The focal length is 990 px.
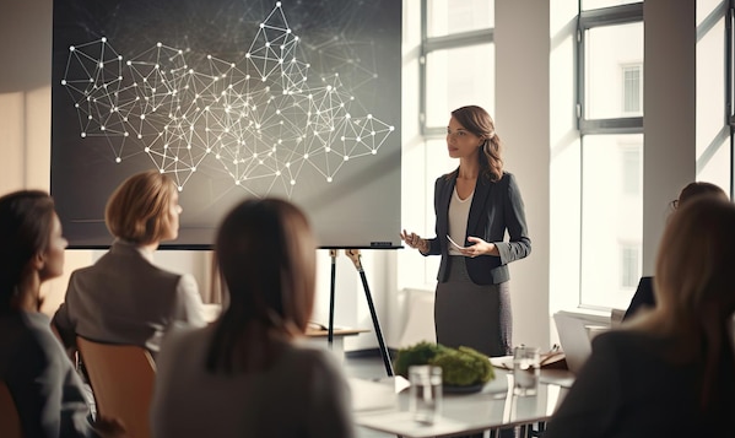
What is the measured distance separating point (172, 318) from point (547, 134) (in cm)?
392

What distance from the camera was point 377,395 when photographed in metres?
2.87

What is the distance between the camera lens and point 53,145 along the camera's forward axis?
491 centimetres

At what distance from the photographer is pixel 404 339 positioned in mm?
8297

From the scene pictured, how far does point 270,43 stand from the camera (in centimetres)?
487

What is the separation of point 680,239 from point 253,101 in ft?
10.4

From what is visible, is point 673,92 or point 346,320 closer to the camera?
point 673,92

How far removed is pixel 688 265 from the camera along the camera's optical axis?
1999 mm

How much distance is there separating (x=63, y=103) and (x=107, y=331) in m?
2.29

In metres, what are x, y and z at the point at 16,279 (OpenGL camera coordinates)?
(-0.89, -0.15, -2.52)

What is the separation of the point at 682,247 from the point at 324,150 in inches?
120

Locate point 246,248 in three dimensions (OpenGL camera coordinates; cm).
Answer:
(-23, -5, -185)

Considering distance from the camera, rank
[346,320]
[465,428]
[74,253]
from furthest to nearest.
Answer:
[346,320], [74,253], [465,428]

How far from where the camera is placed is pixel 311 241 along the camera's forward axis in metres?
1.91

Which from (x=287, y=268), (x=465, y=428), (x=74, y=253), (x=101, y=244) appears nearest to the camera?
(x=287, y=268)

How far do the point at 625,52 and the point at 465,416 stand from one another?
4.24 metres

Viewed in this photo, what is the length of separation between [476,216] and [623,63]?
2.31 meters

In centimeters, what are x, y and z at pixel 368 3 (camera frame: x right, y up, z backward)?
(1, 106, -490)

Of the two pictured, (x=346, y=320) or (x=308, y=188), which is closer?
(x=308, y=188)

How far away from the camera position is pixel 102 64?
4891mm

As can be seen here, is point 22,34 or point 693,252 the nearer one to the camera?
point 693,252

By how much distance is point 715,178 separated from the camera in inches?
215

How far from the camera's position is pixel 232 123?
4.88m
